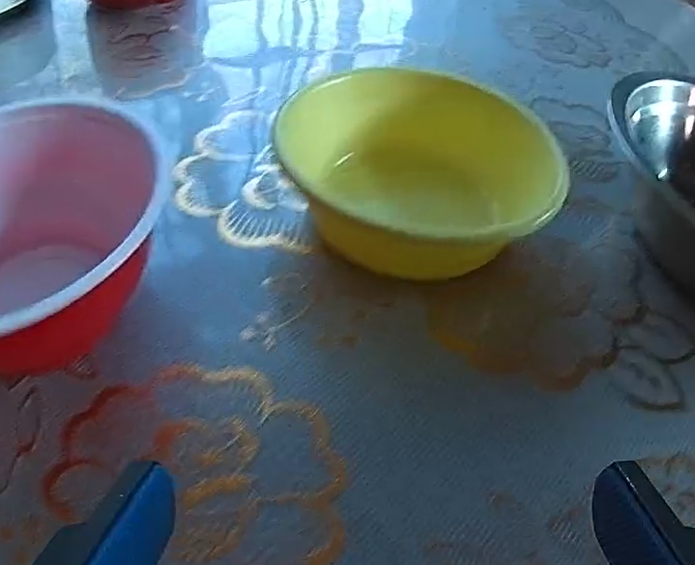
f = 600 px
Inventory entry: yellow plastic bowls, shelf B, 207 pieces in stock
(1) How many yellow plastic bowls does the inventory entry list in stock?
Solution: The entry lists 207 pieces in stock.
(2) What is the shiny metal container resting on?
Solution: It is resting on a table surface with a flower pattern.
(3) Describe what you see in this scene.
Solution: A yellow bowl sits on a glossy, flower-patterned table surface, with a red bowl with a pale rim to its left and a shiny metal container to its right. Light reflects off the far part of the table, where parts of other objects show at the top edge. Two blue and black gripper tips are visible at the bottom.
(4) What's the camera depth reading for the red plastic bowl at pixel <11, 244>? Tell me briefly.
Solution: Estimated at 0.213 meters.
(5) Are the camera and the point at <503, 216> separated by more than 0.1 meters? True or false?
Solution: True.
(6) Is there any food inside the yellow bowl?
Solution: No, the yellow bowl is empty.
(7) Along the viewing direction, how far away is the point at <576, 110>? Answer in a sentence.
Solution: It's 0.336 meters away.
